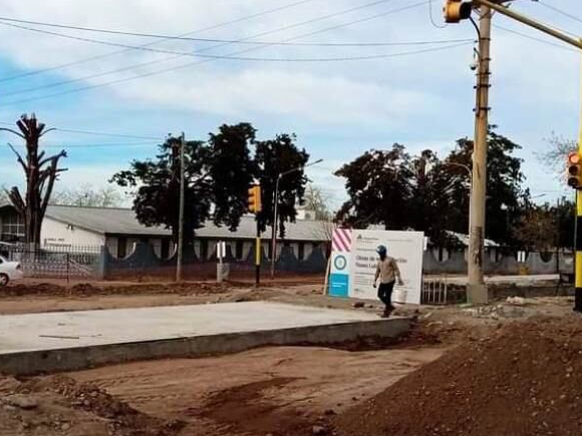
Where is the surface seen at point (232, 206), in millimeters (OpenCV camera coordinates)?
(-3738, -691, 55747)

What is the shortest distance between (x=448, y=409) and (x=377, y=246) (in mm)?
16257

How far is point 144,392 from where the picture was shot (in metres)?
11.3

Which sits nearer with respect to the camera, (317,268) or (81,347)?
(81,347)

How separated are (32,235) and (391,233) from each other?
108ft

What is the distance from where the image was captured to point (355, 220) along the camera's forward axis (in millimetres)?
61761

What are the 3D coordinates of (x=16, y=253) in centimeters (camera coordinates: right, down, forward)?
(-1508, 193, 4744)

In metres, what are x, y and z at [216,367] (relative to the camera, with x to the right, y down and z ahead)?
(-1.16, 2.32, 13.59)

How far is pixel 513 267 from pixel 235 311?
61.7 m

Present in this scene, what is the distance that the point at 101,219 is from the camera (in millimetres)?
63998

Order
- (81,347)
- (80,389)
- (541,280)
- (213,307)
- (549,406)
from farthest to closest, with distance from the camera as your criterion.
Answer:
(541,280) > (213,307) > (81,347) > (80,389) > (549,406)

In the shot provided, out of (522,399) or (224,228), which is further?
(224,228)

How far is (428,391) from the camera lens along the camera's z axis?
30.0 feet

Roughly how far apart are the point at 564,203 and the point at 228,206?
110ft

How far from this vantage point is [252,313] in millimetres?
20856

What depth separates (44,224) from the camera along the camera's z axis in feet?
209

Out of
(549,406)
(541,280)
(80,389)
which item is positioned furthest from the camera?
(541,280)

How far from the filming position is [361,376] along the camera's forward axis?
42.7 ft

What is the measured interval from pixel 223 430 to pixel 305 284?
36088 millimetres

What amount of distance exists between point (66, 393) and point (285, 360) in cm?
480

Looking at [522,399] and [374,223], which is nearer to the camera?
[522,399]

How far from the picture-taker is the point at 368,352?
16930mm

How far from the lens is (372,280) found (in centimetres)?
2505
